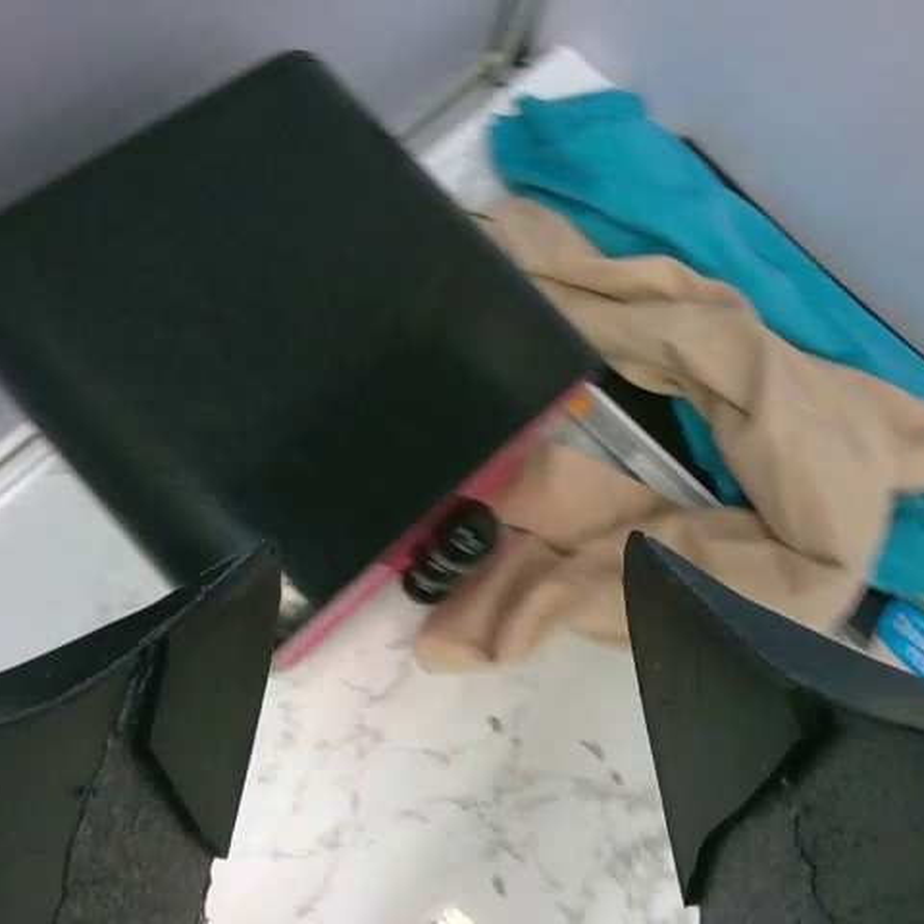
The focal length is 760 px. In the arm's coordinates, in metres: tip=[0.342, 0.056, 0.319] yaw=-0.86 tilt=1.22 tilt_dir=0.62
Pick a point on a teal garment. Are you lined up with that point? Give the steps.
Teal garment: pixel (586, 154)
Spot straight below the gripper: (338, 665)
Error right in the image: about 0.138 m
Error up in the image: about 0.313 m
Image right, in the arm's axes = (cos(yaw), sin(yaw)) = (cos(-0.86), sin(-0.86)) = (0.652, -0.758)
Image up, in the arm's axes = (-sin(yaw), cos(yaw)) = (0.758, 0.652)
Move = error right * image right + error up * image up = 0.138 * (0.652, -0.758) + 0.313 * (0.758, 0.652) = (0.327, 0.099) m
Target = tip + move = (0.342, 0.056) + (0.327, 0.099) = (0.669, 0.155) m
Length of the move = sqrt(0.327^2 + 0.099^2) = 0.342 m
Lined up (within 0.02 m)? 0.342 >= 0.02, so no
